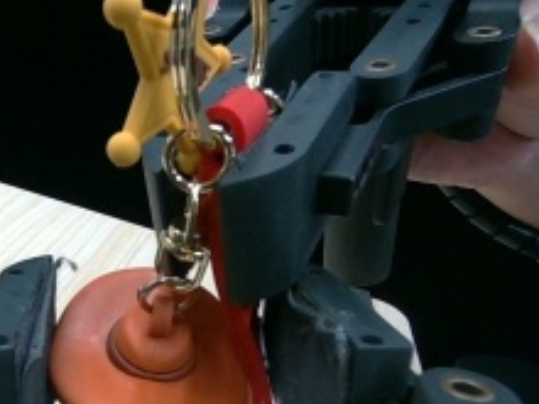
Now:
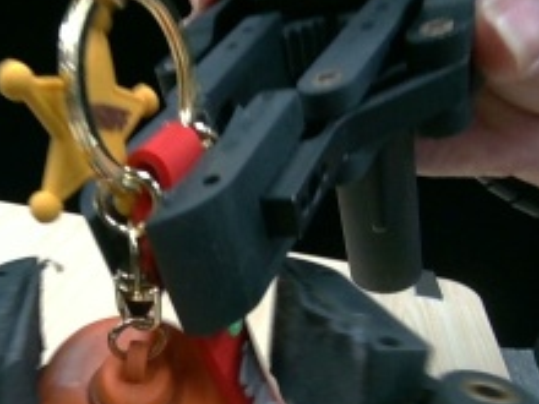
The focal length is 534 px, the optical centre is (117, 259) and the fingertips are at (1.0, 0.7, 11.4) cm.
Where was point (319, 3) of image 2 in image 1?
out of view
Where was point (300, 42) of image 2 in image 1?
[330, 29]
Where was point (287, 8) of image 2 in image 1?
out of view
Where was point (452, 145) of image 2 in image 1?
[436, 153]
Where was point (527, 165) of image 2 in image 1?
[491, 182]
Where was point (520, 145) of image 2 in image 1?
[496, 161]
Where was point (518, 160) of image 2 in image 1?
[489, 175]
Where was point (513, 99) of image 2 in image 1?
[501, 115]
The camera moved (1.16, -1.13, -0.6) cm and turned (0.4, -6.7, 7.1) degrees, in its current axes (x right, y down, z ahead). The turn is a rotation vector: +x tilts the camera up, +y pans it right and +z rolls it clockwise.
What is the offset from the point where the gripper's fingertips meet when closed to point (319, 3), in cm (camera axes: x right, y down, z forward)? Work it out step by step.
Match in image 1: out of view, so can't triangulate
Depth ≈ 13.3 cm
Right of the camera = (x − centre x) × depth / focal length = (319 − 117) × 13.3 / 534 = 5.0 cm
Down from the camera = (y − centre y) × depth / focal length = (3 − 259) × 13.3 / 534 = -6.4 cm
Offset = (right, down, depth) − fingertips = (5.0, -6.4, 13.3) − (1.0, 0.7, 11.4) = (4.0, -7.1, 1.9) cm
Would closing now pinch that exact spot? no
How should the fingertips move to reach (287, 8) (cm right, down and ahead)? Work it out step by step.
Match in image 1: out of view, so can't triangulate
Depth ≈ 13.8 cm
Right of the camera = (x − centre x) × depth / focal length = (287 − 117) × 13.8 / 534 = 4.4 cm
Down from the camera = (y − centre y) × depth / focal length = (8 − 259) × 13.8 / 534 = -6.5 cm
Offset = (right, down, depth) − fingertips = (4.4, -6.5, 13.8) − (1.0, 0.7, 11.4) = (3.4, -7.2, 2.4) cm
Would closing now pinch that exact spot? no
